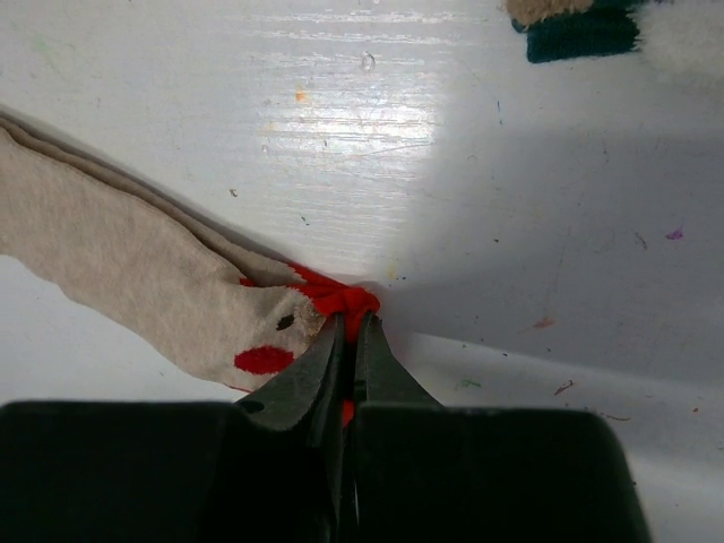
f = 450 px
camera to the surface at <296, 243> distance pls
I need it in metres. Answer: 0.146 m
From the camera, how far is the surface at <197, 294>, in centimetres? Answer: 16.3 cm
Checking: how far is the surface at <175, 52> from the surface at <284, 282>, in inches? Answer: 3.0 in
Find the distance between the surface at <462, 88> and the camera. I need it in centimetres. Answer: 10.0 cm
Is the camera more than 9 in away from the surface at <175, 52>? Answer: no
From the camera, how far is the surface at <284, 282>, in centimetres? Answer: 15.6 cm
